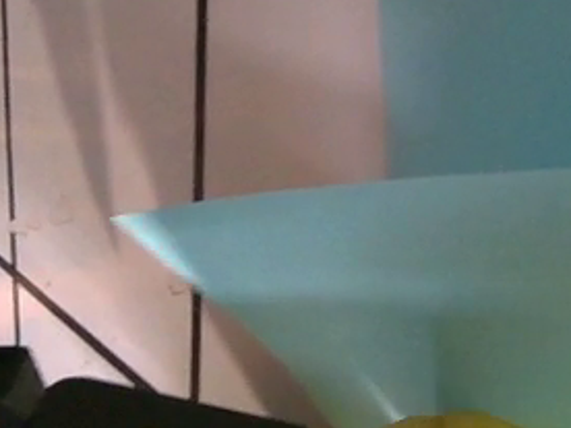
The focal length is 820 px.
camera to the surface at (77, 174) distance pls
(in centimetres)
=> 21.0
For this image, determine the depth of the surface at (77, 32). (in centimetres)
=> 19.7
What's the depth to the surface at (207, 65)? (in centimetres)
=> 15.5
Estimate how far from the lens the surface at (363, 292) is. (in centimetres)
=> 10.1
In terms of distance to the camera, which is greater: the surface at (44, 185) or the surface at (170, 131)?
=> surface at (44, 185)
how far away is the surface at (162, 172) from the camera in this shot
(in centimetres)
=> 17.5
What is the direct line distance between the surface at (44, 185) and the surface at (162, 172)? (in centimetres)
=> 6.5
